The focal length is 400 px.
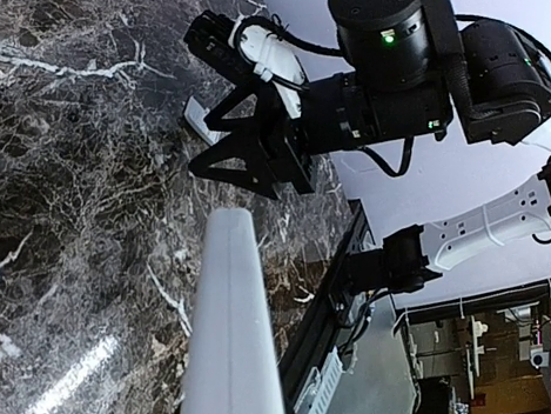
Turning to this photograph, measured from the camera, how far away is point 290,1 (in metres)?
0.696

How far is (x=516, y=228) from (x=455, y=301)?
16.75 inches

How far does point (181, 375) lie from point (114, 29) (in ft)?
0.961

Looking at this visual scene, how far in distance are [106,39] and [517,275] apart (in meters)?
0.835

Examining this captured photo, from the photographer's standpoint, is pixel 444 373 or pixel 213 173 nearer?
pixel 213 173

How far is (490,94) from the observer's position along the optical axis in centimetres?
22.8

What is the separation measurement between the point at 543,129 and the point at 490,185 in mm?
481

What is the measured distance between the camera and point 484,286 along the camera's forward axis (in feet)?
2.539

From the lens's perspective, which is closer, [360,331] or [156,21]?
[156,21]

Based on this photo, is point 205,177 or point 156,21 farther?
point 156,21

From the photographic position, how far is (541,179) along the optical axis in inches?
16.28

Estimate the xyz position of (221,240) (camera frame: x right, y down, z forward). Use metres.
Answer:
(-0.015, 0.010, 0.114)

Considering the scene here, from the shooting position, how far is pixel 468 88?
0.768 feet

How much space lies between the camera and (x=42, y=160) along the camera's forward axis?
0.224 m

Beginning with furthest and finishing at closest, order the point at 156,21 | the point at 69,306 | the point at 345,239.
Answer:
1. the point at 345,239
2. the point at 156,21
3. the point at 69,306

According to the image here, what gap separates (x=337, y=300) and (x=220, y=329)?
0.512 m

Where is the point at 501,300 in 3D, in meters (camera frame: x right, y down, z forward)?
(0.483, 0.196, 0.755)

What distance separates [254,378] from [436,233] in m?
0.505

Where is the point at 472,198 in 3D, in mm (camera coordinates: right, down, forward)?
(383, -16, 719)

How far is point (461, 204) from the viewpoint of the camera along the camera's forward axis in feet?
2.403

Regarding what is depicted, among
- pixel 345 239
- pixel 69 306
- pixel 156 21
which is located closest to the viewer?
pixel 69 306

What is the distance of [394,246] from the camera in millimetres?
567

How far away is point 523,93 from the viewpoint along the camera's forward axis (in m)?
0.222
